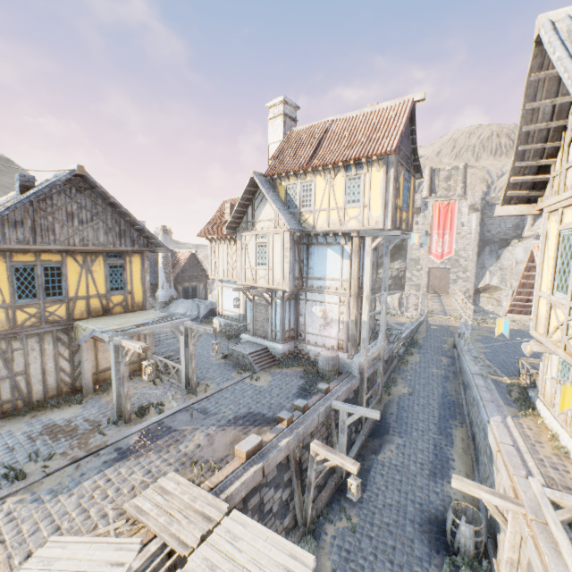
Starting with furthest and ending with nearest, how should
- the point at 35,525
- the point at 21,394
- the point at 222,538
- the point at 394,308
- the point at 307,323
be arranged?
the point at 394,308 → the point at 307,323 → the point at 21,394 → the point at 35,525 → the point at 222,538

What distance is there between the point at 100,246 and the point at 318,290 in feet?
32.8

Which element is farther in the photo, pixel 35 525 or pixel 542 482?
pixel 542 482

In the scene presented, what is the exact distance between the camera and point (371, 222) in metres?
12.4

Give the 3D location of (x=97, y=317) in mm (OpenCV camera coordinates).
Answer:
(-7770, 1310, 11812)

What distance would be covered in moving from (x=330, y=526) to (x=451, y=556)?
3.65 m

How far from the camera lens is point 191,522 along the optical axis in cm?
602

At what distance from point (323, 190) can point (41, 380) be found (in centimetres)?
1393

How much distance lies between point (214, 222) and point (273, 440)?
15.9m

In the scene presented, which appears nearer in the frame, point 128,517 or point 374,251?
point 128,517

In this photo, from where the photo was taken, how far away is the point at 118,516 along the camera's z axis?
252 inches

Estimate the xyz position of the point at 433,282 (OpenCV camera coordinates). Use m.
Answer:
(22.34, -0.47, 43.19)

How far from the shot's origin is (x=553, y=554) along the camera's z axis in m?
5.56

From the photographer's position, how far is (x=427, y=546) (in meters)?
9.07

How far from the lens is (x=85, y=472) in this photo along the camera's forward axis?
7.64 m

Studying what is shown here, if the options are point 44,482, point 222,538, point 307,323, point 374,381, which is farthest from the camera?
point 374,381

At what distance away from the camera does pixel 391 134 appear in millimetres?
11977

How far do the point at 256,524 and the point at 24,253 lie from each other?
37.2 ft

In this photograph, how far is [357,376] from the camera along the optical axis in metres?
13.6

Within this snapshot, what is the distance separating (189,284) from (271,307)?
1529cm

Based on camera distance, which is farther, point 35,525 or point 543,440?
point 543,440

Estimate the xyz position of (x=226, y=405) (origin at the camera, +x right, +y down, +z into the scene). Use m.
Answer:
(-2.30, 4.62, 11.09)

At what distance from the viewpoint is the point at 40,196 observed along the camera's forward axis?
10133mm
